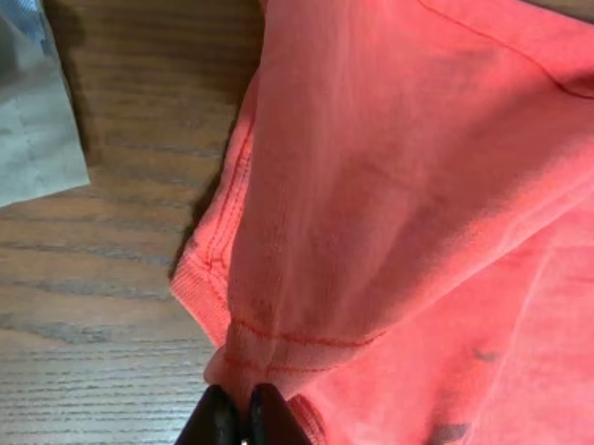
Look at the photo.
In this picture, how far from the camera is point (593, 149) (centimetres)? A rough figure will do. 23 cm
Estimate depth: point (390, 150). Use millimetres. 223 mm
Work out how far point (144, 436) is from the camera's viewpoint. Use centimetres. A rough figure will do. 21 cm
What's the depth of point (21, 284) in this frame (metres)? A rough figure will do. 0.19 m
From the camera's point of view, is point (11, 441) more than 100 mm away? Yes
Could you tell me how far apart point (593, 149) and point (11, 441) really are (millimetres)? 269 mm
